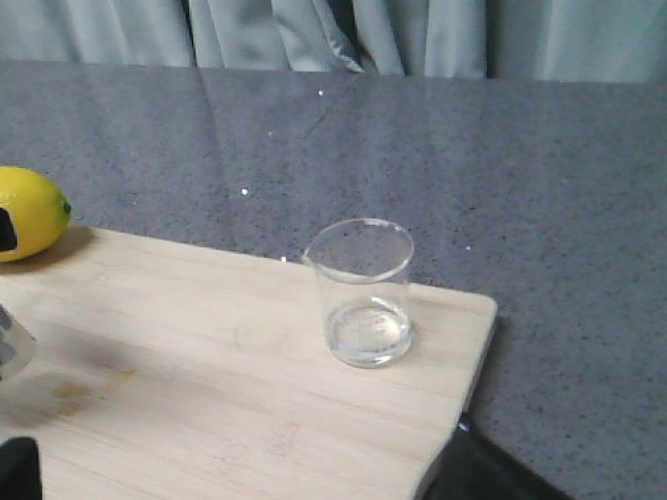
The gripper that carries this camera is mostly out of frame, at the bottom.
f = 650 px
Is the lemon at (x=33, y=199) right of the gripper or left of it? -> Left.
Tell me how much farther the gripper must advance to line up with the lemon at (x=33, y=199). Round it. -> 0.33 m.
